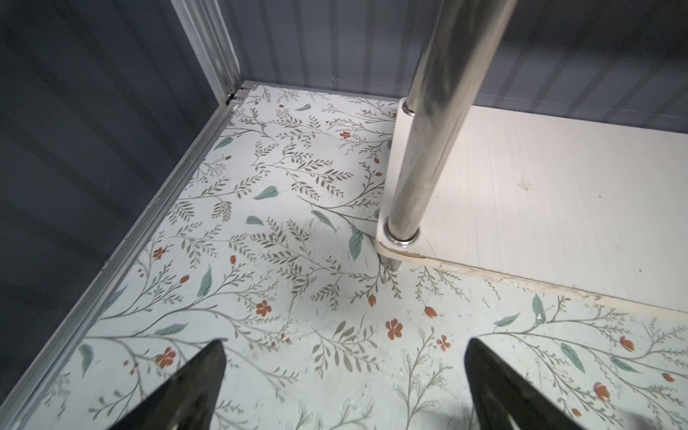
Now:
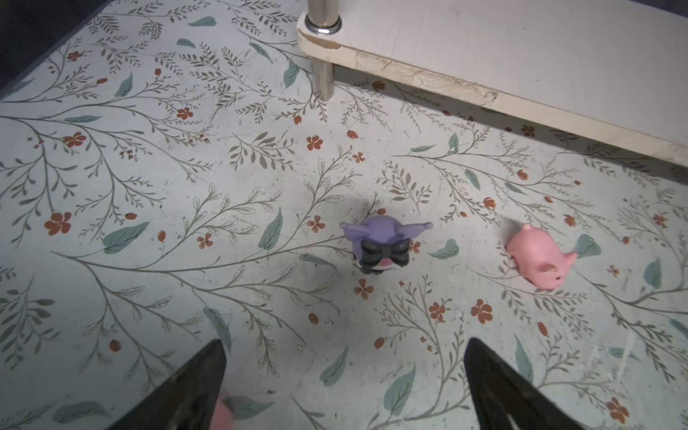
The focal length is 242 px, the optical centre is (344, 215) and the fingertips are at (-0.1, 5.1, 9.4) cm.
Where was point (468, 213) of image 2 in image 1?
[581, 410]
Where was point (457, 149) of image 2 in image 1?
[544, 316]
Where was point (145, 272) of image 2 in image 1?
out of view
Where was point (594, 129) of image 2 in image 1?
out of view
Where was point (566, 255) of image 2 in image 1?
out of view
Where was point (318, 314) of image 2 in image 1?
out of view
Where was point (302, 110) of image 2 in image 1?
[374, 287]
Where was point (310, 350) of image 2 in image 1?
out of view
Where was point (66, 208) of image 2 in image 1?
out of view
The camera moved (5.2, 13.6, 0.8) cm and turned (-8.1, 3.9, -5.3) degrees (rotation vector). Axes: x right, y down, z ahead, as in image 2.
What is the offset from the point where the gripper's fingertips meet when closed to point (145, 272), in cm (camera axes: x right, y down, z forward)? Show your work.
Same point in image 1: out of view, so can't triangulate
Estimated depth ≈ 17.6 cm
Right of the camera ≈ -14.5 cm
Down from the camera ≈ 3.9 cm
From the fingertips = (right, down, depth) − fingertips = (-14.5, 3.9, 17.6) − (-0.1, 5.1, 9.4) = (-14.4, -1.2, 8.2) cm
Would the fingertips close on that exact spot? no
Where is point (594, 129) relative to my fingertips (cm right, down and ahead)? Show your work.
Same point in image 1: out of view, so can't triangulate
Estimated depth ≈ 19.1 cm
Right of the camera ≈ 19.8 cm
Down from the camera ≈ -6.3 cm
From the fingertips = (right, down, depth) − fingertips = (19.8, -6.3, 19.1) − (-0.1, 5.1, 9.4) = (19.9, -11.4, 9.7) cm
Would the fingertips close on that exact spot? no
